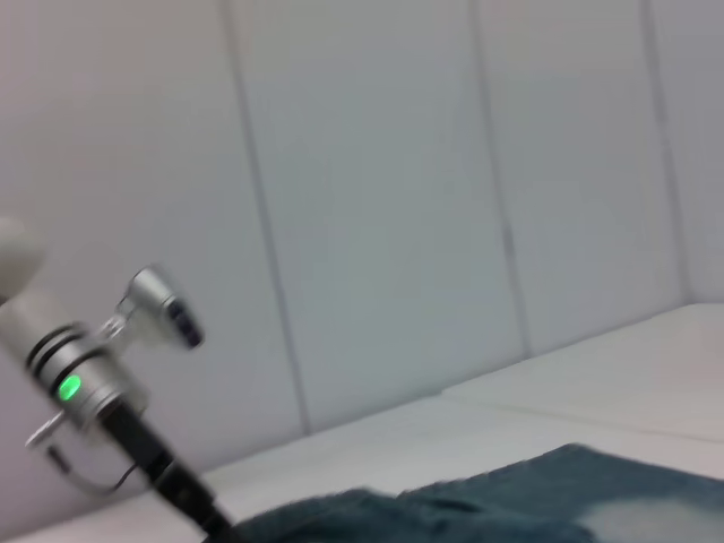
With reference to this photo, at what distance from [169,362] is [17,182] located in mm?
275

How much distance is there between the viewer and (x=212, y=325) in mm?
890

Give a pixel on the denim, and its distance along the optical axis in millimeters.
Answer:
(531,498), 551 millimeters

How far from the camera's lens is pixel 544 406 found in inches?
32.23

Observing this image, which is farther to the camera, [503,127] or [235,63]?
[503,127]

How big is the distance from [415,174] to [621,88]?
16.97 inches

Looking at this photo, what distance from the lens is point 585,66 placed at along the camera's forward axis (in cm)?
114.6

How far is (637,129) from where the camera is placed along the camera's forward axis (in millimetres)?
1194

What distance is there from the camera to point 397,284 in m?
1.00

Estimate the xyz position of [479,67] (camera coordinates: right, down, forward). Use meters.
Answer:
(0.170, -0.318, 1.062)

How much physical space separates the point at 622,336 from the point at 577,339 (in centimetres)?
7.0

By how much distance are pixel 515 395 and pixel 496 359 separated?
0.17 meters

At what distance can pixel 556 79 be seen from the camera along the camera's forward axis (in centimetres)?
112.2

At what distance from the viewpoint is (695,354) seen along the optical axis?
91.5 centimetres

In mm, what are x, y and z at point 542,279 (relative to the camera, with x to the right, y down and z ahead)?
(281, 11, 1110)

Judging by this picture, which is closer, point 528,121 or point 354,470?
point 354,470

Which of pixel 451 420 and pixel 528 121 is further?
pixel 528 121

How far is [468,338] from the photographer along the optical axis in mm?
1051
